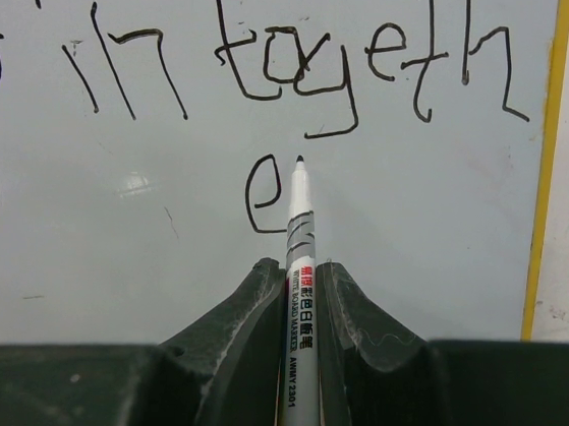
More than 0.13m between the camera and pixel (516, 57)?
yes
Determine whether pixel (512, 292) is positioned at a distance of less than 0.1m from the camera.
no
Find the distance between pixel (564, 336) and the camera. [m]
0.298m from the camera.
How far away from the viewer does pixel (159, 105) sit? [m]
Estimated at 0.203m.
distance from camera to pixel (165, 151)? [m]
I'd say 0.212m.
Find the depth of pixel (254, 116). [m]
Depth: 0.202m.
